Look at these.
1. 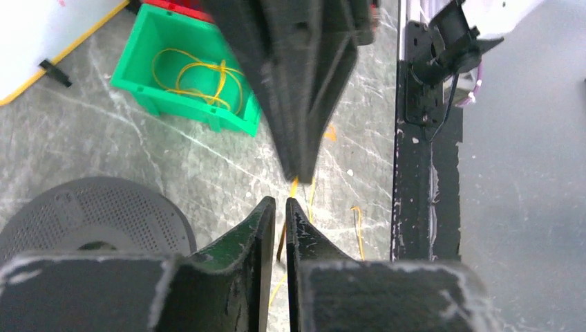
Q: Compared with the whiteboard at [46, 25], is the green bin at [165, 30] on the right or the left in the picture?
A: right
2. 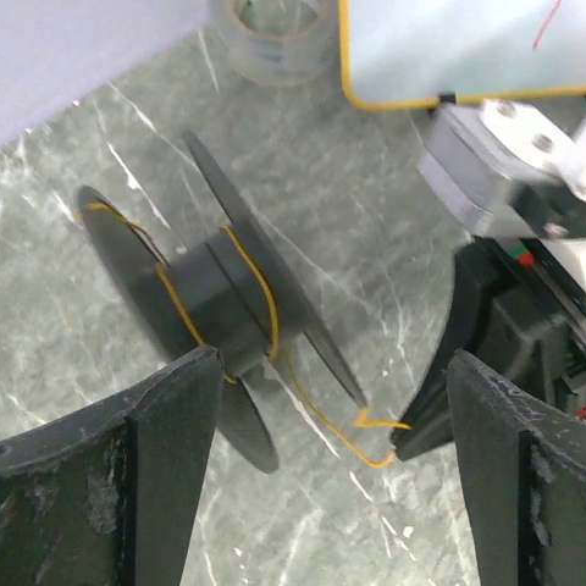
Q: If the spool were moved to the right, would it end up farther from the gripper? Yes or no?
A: no
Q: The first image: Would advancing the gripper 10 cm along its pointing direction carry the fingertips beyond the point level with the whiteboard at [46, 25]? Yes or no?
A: no
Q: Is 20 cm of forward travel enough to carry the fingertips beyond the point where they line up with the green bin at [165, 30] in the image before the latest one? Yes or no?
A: no
